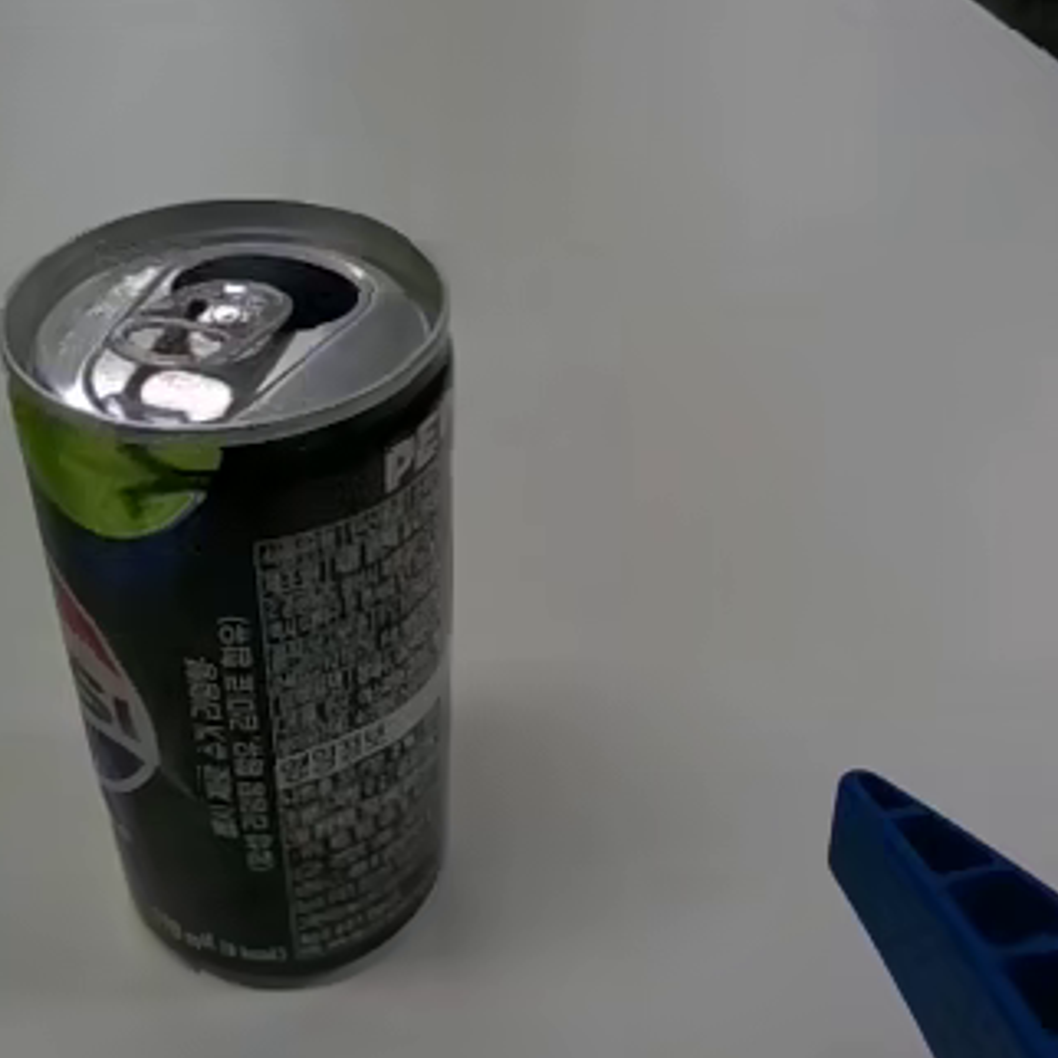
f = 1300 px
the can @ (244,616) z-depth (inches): 5.9
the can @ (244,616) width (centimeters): 5.1
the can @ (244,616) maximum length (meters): 0.115
